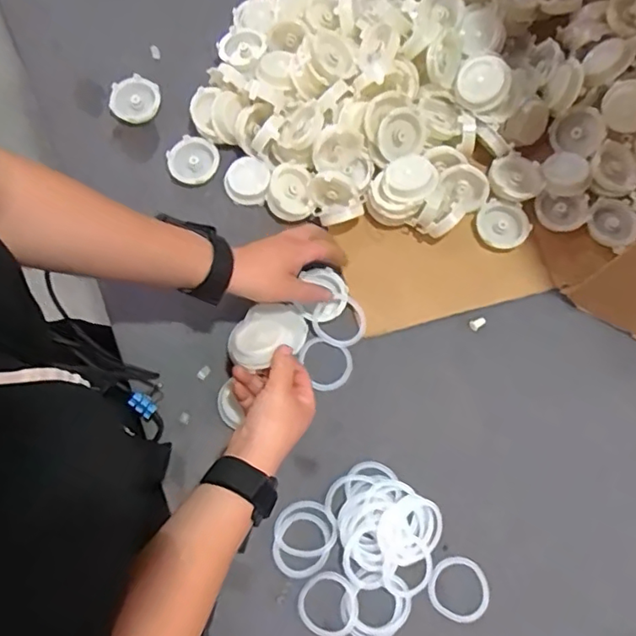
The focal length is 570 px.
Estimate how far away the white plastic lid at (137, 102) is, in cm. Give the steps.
Edge pixels: (108, 100), (161, 99)
Real size: about 6.2 cm
Apparent size = sqrt((161 - 108)^2 + (100 - 99)^2) = 53 px
Distance from the camera = focal length * real size / apparent size = 570 * 6.2 / 53 = 66.7 cm
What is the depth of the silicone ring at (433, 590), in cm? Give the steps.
Edge pixels: (458, 556), (458, 623)
Real size: about 6.4 cm
Apparent size = 623 - 556 = 67 px
Distance from the camera = focal length * real size / apparent size = 570 * 6.4 / 67 = 54.4 cm
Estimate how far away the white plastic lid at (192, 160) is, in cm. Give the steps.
Edge pixels: (166, 160), (219, 160)
Real size: about 6.2 cm
Apparent size = 219 - 166 = 53 px
Distance from the camera = focal length * real size / apparent size = 570 * 6.2 / 53 = 66.7 cm
